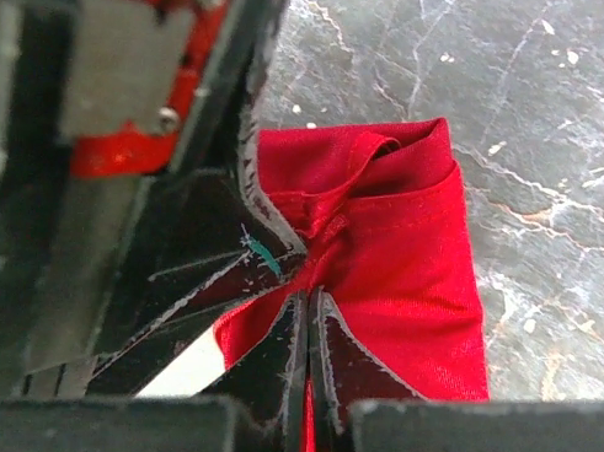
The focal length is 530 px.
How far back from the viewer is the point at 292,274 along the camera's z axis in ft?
0.496

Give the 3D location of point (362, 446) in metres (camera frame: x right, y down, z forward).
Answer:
(0.004, 0.014, 0.033)

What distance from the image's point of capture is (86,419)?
0.034 metres

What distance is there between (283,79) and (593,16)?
0.297 ft

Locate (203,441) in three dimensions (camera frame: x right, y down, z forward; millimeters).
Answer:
(-6, 13, 33)

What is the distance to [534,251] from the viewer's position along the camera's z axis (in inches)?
6.07

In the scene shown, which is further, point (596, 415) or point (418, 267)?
point (418, 267)

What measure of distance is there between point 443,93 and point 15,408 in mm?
147

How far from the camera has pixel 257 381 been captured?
84 mm

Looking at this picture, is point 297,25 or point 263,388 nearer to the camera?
point 263,388

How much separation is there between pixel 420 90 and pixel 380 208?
0.038 metres

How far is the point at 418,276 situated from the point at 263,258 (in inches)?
1.95

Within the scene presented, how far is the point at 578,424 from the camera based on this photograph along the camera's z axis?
1.28 inches

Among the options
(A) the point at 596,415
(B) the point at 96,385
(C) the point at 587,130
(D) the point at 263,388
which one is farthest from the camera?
(C) the point at 587,130

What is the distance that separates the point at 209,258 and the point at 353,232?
5.5 cm

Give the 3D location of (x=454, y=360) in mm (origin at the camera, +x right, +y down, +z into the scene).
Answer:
(46, 40, 156)

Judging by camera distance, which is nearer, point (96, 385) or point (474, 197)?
point (96, 385)

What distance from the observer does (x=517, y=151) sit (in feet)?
0.504

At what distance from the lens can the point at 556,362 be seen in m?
0.154

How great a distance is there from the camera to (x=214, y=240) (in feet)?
0.360

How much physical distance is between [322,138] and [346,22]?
0.120 feet

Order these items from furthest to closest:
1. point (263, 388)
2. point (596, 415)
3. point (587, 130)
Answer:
point (587, 130)
point (263, 388)
point (596, 415)

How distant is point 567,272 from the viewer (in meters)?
0.152
